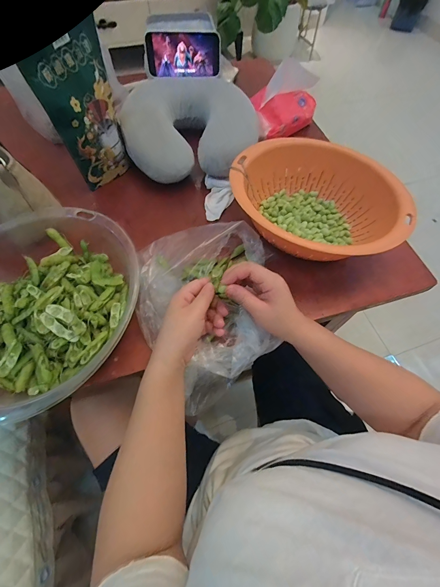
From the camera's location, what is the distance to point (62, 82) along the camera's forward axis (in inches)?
15.89

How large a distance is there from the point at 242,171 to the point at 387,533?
17.16 inches

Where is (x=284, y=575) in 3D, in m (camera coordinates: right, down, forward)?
(0.039, 0.170, 0.168)

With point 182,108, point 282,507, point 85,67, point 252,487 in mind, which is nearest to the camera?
point 282,507

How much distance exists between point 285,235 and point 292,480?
28.3 centimetres

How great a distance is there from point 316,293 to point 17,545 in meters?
0.691

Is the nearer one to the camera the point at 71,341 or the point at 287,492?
the point at 287,492

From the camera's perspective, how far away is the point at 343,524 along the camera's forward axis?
0.612ft

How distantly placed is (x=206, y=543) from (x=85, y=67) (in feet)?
2.007

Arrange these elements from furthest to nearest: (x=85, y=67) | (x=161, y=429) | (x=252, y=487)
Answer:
(x=85, y=67)
(x=161, y=429)
(x=252, y=487)

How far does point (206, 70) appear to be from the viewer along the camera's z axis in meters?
0.576

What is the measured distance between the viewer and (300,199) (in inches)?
19.68

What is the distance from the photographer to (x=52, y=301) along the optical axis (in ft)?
1.153

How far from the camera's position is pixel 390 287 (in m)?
0.460

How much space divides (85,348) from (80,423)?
22.9 centimetres

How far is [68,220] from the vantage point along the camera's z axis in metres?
0.390

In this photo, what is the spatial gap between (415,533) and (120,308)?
0.333 m

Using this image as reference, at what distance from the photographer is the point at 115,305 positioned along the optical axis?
358 mm

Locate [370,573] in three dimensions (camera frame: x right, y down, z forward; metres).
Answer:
(0.085, 0.159, 0.158)

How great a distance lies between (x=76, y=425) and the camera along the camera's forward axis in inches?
18.88

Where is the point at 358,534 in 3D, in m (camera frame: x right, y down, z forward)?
(0.089, 0.154, 0.178)

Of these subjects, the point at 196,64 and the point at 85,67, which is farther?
the point at 196,64

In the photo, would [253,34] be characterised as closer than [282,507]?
No
